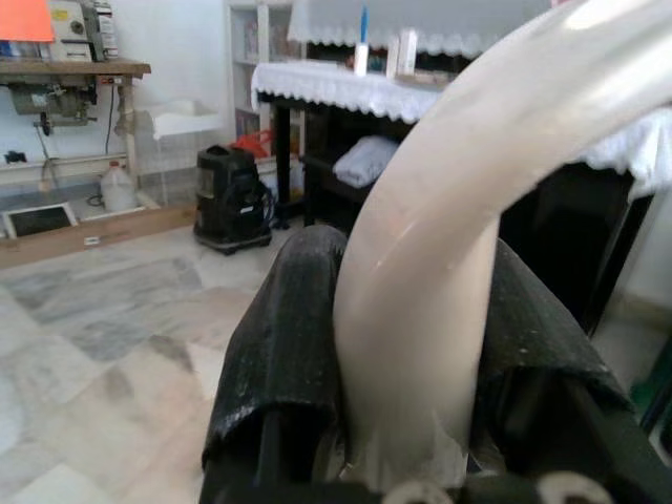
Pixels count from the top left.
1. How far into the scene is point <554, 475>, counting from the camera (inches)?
~2.7 inches.
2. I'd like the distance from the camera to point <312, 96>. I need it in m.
~1.493 meters.
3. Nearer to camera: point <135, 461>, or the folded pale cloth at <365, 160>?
Point <135, 461>.
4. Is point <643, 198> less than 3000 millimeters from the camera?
Yes.
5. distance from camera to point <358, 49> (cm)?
~141.6 centimeters.
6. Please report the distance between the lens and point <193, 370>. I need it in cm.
~116.8 centimeters.
